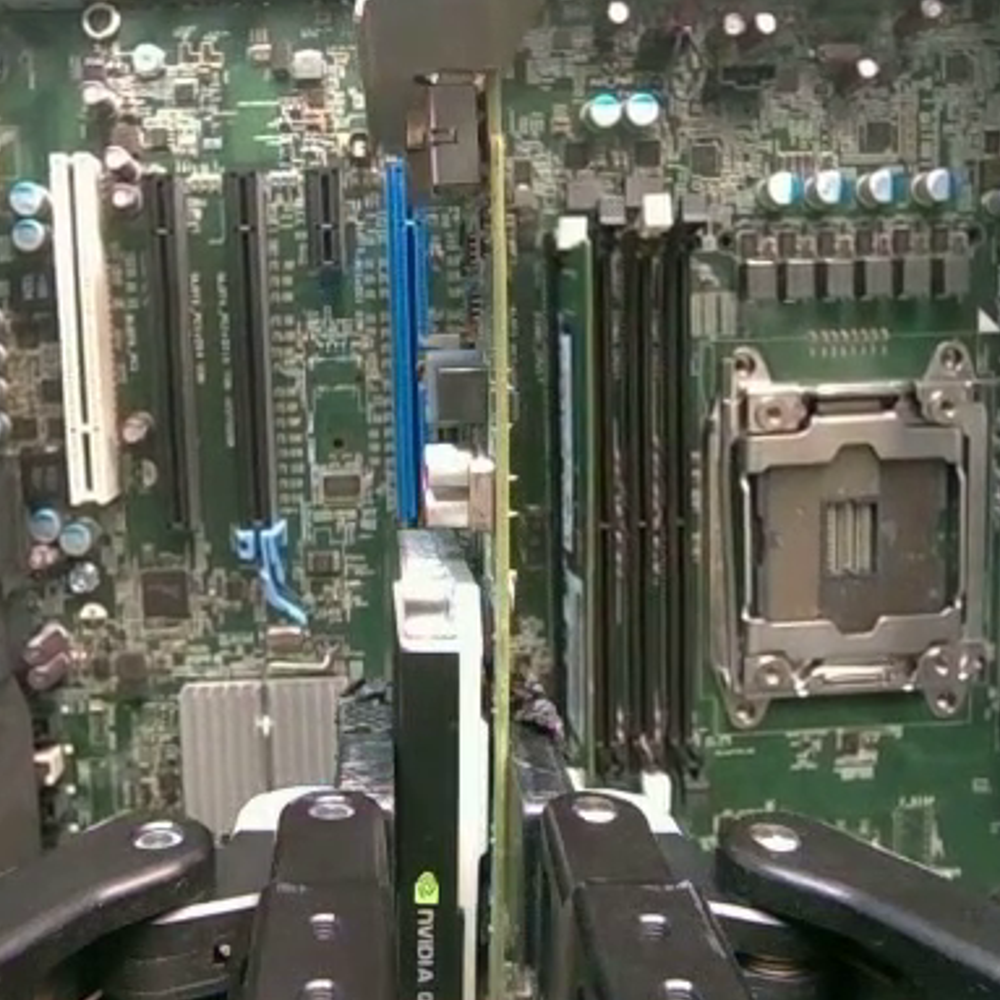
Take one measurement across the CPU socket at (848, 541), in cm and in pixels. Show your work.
Actual size: about 8.3 cm
Edge pixels: (844, 385), (852, 693)
Size in pixels = sqrt((852 - 844)^2 + (693 - 385)^2) = 308 px
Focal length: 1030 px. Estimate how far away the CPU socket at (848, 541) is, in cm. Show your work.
Distance from the camera = focal length * actual size / size in pixels = 1030 * 8.3 / 308 = 27.8 cm
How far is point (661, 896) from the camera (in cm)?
9.0
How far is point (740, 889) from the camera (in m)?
0.10
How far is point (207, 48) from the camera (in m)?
0.26
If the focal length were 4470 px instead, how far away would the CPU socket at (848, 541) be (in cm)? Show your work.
Distance from the camera = focal length * actual size / size in pixels = 4470 * 8.3 / 308 = 120.5 cm
